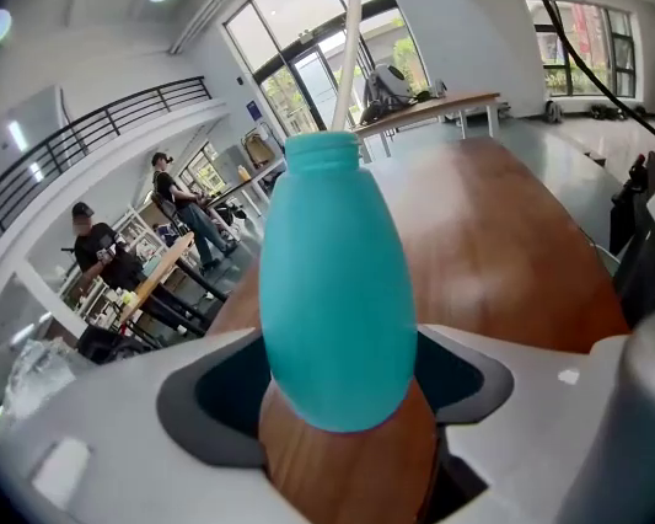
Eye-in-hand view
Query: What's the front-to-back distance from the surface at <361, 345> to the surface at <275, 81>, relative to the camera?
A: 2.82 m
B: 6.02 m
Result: A
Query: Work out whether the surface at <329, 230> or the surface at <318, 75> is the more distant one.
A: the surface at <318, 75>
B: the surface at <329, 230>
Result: A
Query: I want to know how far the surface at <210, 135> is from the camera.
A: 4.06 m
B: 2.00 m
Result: A
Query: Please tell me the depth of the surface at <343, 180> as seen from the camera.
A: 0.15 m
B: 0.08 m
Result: B
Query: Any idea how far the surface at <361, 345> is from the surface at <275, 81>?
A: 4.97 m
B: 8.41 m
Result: A
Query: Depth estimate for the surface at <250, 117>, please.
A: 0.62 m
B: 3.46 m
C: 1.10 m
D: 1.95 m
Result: B
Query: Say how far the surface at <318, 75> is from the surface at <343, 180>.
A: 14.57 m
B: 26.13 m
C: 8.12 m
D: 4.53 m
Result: D
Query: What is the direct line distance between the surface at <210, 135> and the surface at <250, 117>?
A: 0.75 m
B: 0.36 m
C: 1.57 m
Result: C
